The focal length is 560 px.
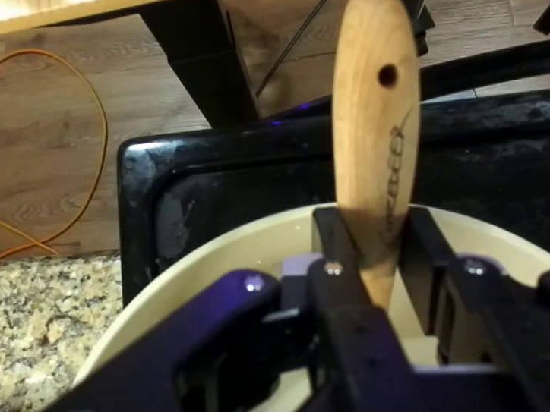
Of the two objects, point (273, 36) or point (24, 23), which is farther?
point (273, 36)

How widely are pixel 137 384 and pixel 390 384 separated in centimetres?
4.1

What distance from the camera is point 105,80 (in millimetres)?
1344

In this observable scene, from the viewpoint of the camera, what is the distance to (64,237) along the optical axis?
1296 mm

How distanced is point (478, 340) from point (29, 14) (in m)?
0.390

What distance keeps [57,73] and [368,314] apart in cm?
140.9

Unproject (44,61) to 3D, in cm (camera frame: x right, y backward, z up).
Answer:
(-56.6, -136.1, 35.7)

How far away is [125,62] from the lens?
134.6cm

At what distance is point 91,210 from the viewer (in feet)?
4.267

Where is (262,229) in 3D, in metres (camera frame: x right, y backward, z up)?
(-0.005, -0.212, -0.009)

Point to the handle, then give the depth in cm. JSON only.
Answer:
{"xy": [374, 117], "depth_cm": 15.2}

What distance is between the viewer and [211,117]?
83.3 centimetres

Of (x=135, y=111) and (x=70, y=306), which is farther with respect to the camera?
(x=135, y=111)

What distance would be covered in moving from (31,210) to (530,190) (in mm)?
1219

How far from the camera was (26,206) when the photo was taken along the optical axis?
1.312m

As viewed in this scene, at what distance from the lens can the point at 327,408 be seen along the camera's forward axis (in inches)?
3.45

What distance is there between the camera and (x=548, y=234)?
323 mm

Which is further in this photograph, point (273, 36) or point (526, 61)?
point (273, 36)
